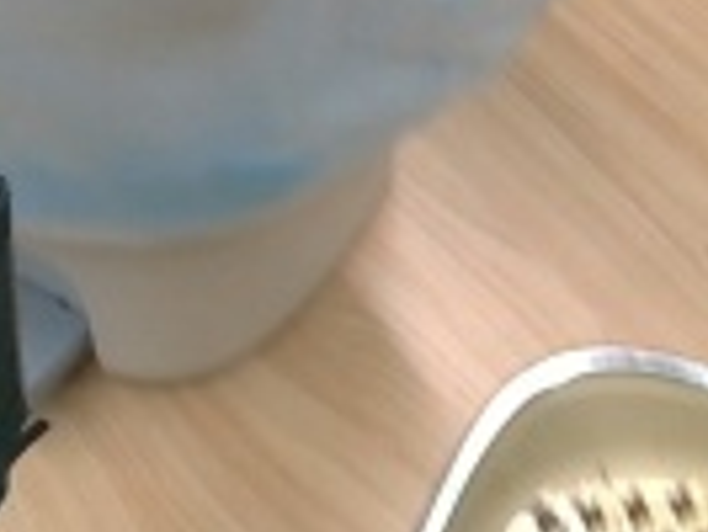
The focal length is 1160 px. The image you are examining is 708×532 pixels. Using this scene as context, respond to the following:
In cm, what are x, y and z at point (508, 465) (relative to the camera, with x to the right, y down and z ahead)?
(3.5, 4.5, 27.1)

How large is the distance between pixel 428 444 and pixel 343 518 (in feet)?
0.13

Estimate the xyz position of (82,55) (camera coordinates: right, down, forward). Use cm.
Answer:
(-6.0, -4.6, 25.0)

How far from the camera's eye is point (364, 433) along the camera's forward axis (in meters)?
0.40

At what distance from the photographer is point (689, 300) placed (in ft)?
1.47

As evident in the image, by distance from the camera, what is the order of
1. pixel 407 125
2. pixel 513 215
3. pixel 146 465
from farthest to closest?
1. pixel 513 215
2. pixel 146 465
3. pixel 407 125

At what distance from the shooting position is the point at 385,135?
0.30 meters

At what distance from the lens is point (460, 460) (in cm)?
26.0

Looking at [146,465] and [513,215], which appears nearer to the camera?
[146,465]

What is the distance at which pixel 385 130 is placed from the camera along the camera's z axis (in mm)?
300

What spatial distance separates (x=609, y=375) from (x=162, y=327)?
14.8cm

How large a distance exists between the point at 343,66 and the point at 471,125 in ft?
0.71

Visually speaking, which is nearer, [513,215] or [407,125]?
[407,125]

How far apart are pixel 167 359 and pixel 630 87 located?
9.69 inches

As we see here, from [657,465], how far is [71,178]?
0.16 m

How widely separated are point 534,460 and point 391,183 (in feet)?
0.66

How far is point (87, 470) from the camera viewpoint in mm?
383

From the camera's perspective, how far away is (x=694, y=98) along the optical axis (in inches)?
19.97

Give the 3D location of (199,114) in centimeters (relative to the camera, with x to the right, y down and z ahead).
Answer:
(-3.7, -3.6, 27.2)

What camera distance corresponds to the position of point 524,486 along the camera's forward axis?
27.7 cm

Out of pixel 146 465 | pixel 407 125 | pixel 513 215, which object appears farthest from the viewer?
pixel 513 215

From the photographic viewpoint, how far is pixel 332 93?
0.28 meters
